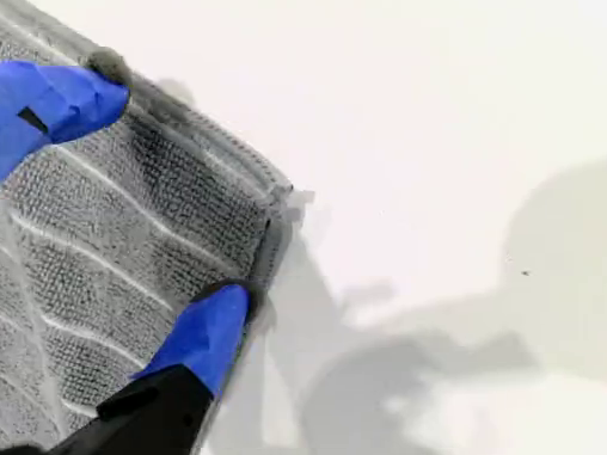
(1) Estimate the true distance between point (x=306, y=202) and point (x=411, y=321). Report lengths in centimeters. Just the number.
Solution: 3.9
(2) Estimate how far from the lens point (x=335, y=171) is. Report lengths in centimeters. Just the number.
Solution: 13.2
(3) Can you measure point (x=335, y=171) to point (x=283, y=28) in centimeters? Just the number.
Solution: 3.6
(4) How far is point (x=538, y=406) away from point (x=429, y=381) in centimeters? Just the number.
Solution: 2.5
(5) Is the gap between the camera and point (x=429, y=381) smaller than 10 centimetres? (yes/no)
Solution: No.
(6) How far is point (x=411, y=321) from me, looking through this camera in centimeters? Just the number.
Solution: 13.3
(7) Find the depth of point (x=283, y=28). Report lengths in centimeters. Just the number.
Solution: 12.9
